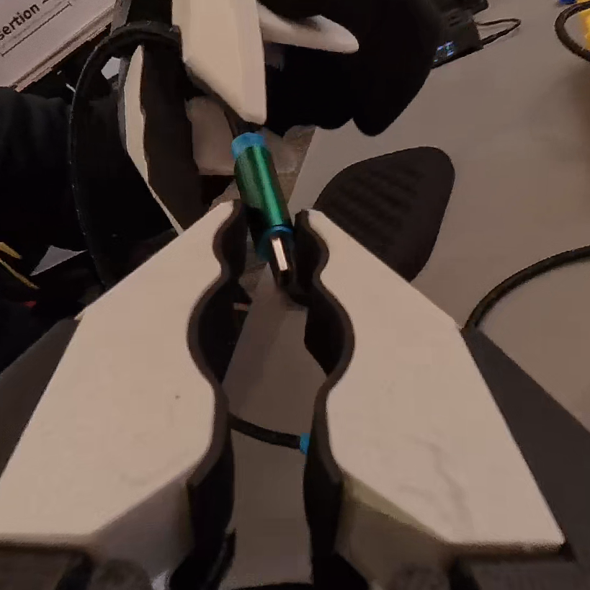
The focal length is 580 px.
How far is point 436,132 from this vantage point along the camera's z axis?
1.869 ft

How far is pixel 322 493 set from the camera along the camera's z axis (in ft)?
0.249

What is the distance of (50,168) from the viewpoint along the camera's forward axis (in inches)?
17.33

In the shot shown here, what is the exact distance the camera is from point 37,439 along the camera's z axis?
0.243 feet

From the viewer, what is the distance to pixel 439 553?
65mm

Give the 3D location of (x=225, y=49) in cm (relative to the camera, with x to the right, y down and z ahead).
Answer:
(-1.7, -6.0, 13.7)

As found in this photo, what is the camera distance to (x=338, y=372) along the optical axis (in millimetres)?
88

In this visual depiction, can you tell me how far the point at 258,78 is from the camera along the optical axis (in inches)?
5.33

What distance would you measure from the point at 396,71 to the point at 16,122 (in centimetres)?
31.5

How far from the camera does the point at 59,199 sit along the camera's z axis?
457mm

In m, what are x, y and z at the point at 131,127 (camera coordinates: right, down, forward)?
(-0.058, -0.059, 0.196)

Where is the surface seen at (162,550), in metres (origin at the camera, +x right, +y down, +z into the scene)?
(-0.016, 0.030, 0.070)

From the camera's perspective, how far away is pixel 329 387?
85 millimetres
